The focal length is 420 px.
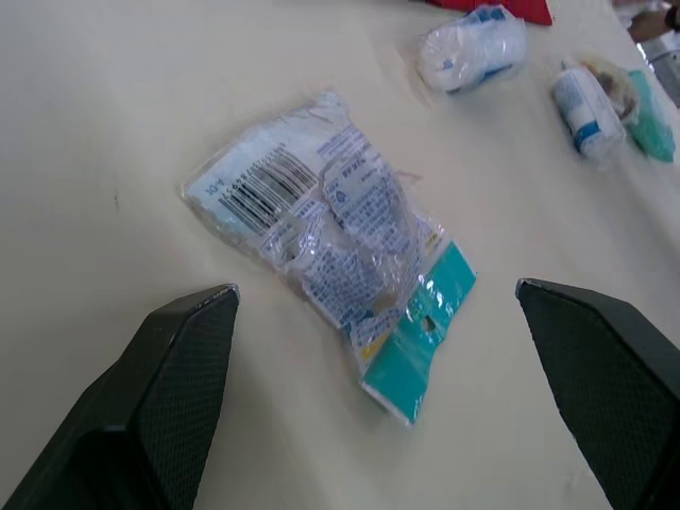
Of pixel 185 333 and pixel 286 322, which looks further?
pixel 286 322

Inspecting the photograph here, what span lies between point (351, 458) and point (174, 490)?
0.049 metres

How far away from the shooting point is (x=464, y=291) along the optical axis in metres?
0.149

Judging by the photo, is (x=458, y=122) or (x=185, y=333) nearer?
(x=185, y=333)

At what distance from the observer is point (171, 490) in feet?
0.214

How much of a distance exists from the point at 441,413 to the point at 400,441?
0.017 metres

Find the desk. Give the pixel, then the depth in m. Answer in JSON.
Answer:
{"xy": [106, 106], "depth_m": 0.099}

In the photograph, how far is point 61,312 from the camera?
3.04 inches

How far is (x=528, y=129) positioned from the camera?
0.252m

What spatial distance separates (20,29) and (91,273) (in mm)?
60

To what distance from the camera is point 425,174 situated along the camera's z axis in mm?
163

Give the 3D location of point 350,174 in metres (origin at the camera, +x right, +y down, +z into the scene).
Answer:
(0.003, -0.025, 0.132)

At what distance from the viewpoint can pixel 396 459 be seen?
0.110 metres

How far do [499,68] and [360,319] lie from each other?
0.512 feet

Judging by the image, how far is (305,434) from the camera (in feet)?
0.323

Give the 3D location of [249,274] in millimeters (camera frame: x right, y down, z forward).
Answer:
(-23, 5, 105)

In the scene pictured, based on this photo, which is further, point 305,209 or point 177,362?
point 305,209

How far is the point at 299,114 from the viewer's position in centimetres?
13.1
